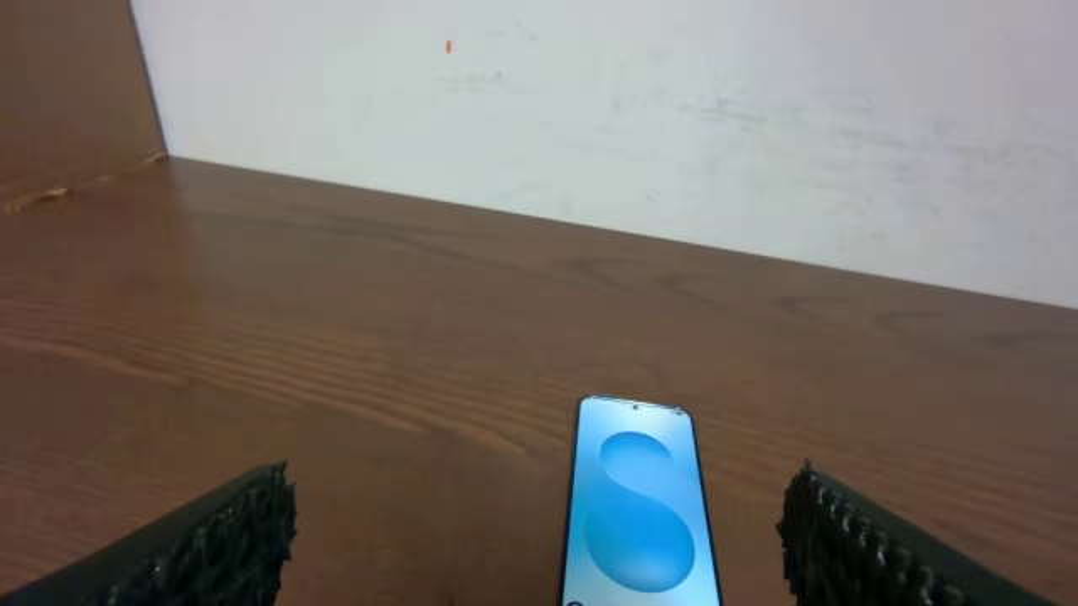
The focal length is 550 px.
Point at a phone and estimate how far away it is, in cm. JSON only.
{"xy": [637, 558], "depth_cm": 26.4}
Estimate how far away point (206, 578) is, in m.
0.073
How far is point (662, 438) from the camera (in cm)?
33.5
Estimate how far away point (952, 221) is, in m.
0.557
